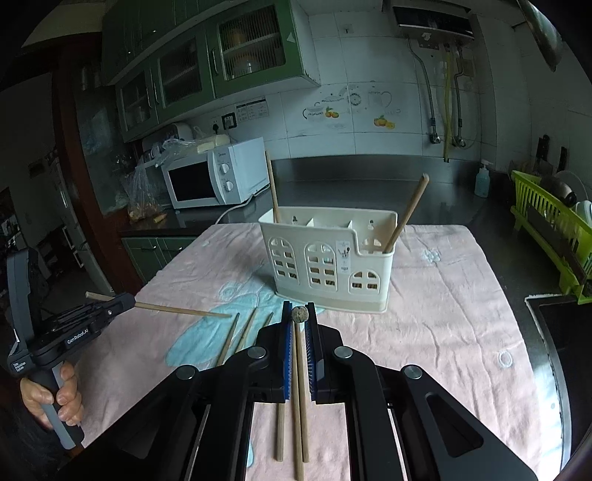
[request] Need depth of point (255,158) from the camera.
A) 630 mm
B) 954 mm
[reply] B)
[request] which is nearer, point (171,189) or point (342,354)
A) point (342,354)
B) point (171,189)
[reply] A)
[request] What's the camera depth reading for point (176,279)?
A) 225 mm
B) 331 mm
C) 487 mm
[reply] C)
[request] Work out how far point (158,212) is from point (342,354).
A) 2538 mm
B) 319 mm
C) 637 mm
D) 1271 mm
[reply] D)
